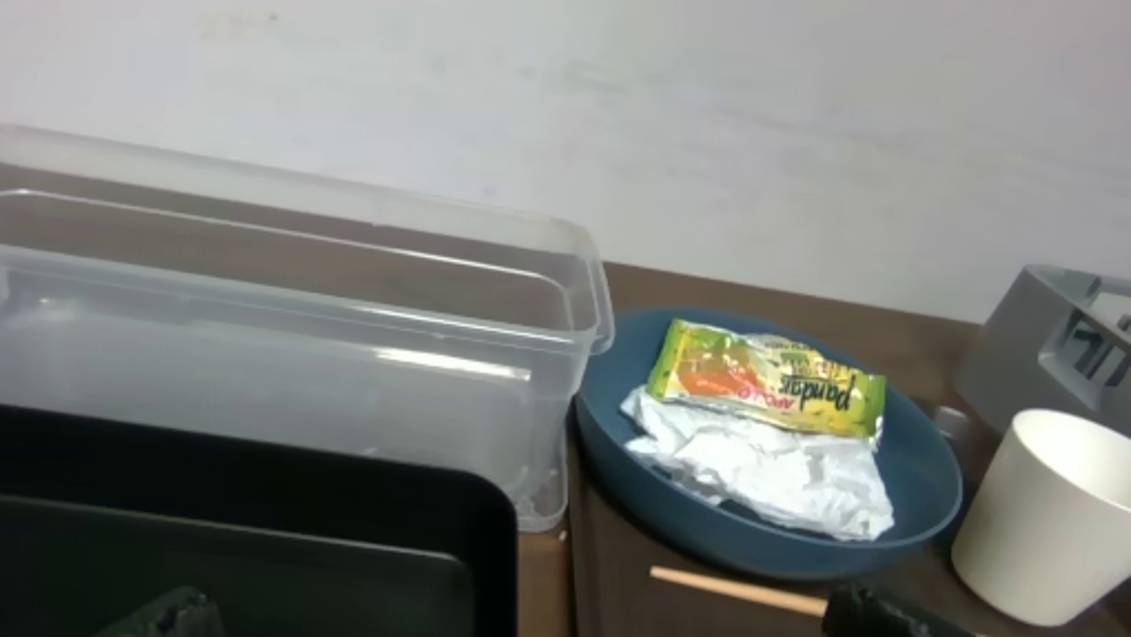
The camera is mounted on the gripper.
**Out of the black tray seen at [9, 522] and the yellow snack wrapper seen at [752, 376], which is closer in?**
The black tray.

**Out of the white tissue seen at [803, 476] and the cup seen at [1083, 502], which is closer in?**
The cup.

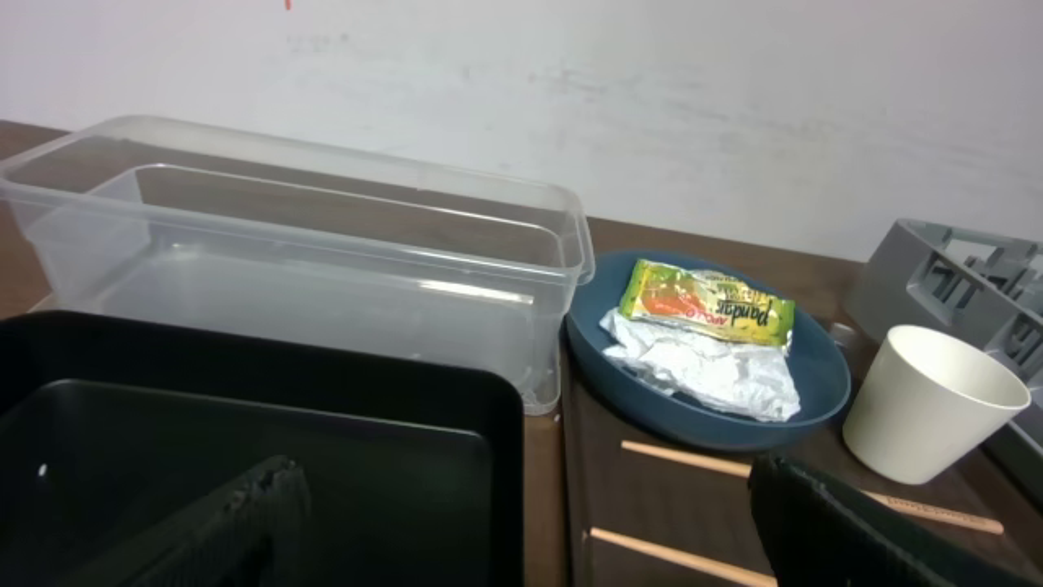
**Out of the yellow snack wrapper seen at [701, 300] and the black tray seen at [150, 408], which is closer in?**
The black tray.

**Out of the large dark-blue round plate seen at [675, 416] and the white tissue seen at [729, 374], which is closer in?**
The large dark-blue round plate.

